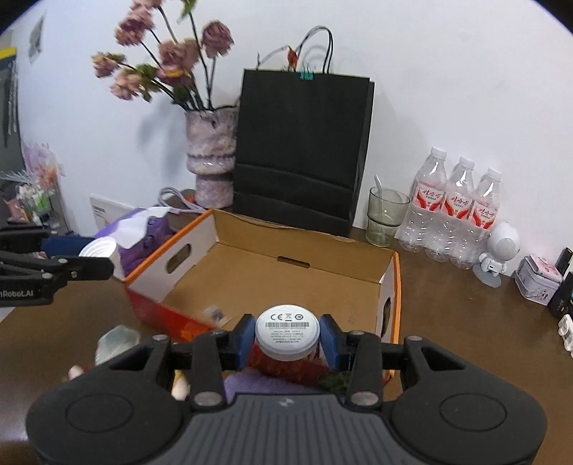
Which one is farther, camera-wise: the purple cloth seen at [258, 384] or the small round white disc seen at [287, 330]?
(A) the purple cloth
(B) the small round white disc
(A) the purple cloth
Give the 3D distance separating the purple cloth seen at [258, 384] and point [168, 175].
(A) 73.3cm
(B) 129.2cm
(A) 73.3cm
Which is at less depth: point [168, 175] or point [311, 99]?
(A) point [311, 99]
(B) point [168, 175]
(A) point [311, 99]
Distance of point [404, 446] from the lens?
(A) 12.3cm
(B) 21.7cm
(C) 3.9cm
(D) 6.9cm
(C) 3.9cm
